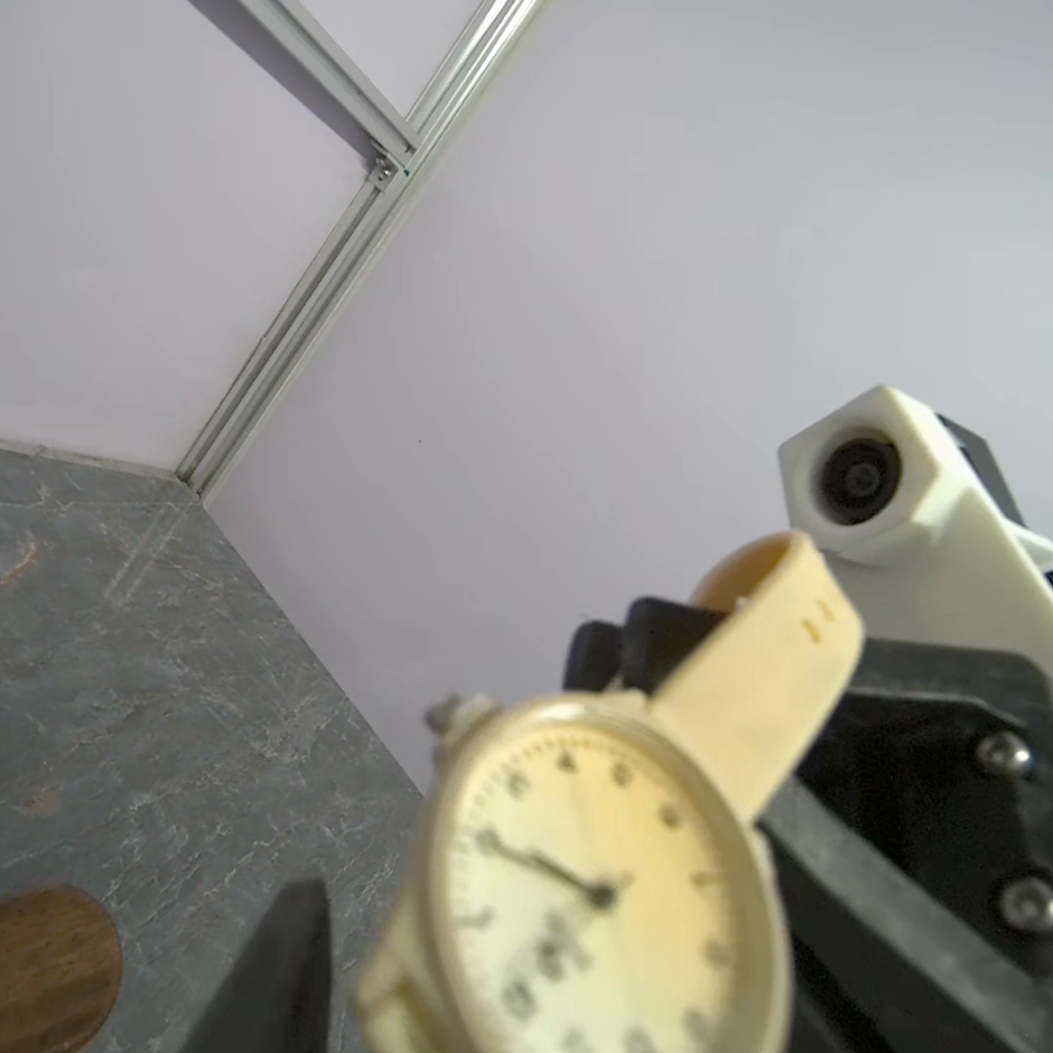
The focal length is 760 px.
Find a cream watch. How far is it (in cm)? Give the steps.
Position in the image: (577, 972)
Endpoints: (421, 815), (774, 884)
Apparent size = sqrt((774 - 421)^2 + (884 - 815)^2) = 360 px
True size ≈ 3.1 cm
Depth = focal length * true size / apparent size = 760 * 3.1 / 360 = 6.5 cm
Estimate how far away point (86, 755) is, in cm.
42.4
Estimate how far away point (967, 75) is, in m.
0.564
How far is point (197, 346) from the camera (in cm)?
74.4
